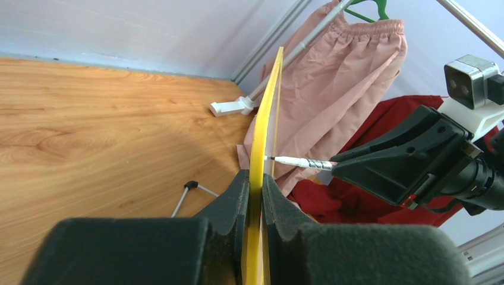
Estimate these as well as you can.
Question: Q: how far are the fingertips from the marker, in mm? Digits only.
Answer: 140

